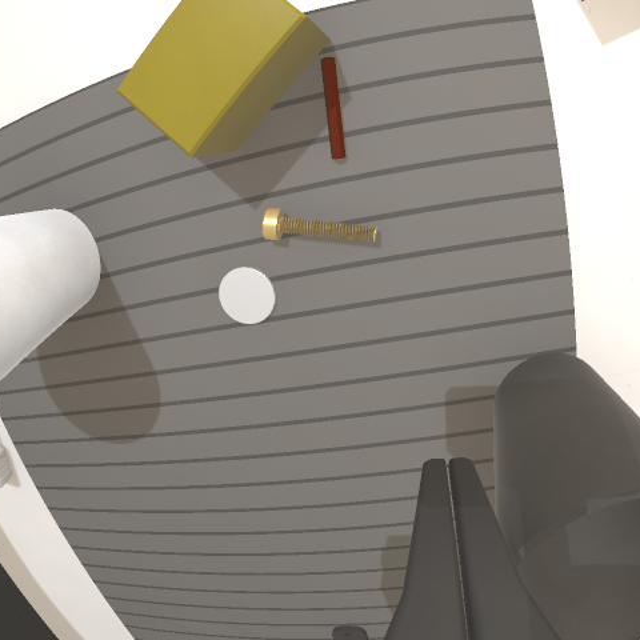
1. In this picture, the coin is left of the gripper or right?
Left
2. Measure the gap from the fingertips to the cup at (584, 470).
35 millimetres
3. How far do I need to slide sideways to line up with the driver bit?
30 millimetres left
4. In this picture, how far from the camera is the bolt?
181 millimetres
